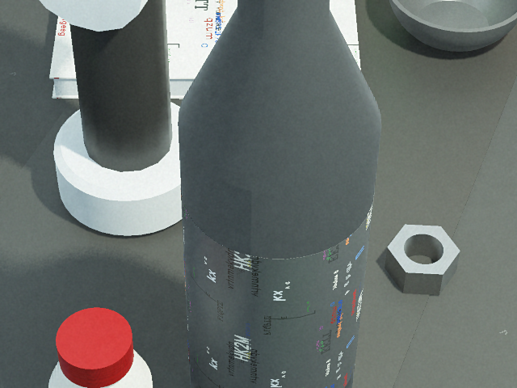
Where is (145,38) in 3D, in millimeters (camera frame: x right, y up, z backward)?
(-53, 73, -621)

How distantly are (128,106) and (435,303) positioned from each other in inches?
7.23

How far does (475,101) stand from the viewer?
2.528ft

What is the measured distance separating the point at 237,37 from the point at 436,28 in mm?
332

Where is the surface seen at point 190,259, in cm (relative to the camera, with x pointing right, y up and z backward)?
(-2.7, -2.6, -52.7)

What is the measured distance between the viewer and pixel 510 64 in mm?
793

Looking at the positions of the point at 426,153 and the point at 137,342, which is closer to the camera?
the point at 137,342

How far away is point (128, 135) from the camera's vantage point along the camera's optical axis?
0.66 m

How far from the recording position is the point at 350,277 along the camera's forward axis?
20.62 inches

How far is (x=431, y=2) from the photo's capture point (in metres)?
0.82

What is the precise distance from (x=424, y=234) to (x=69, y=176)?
0.609 ft

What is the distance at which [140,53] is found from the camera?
0.63 metres

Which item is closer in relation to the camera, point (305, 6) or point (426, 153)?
point (305, 6)

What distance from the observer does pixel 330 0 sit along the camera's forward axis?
0.81m

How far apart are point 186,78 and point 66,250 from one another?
0.13 meters

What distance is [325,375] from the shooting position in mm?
561

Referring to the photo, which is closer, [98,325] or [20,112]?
[98,325]
